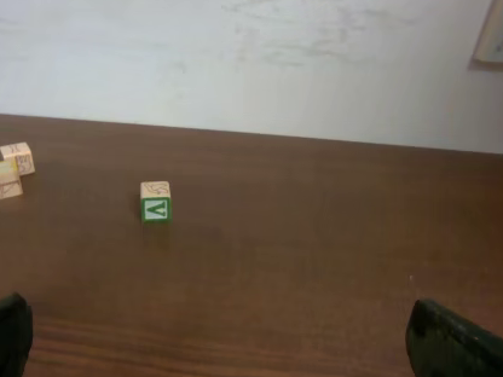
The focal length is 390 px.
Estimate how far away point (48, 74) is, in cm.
59.8
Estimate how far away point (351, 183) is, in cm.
50.7
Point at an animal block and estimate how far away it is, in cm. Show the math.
Location: (155, 189)
Endpoints: (155, 181), (157, 220)
Size in pixels = √((157 − 155)² + (220 − 181)²) = 39 px
Physical size ≈ 4.0 cm
Depth = focal length × physical size / size in pixels = 390 × 4.0 / 39 = 40.0 cm
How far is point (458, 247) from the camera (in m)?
0.403
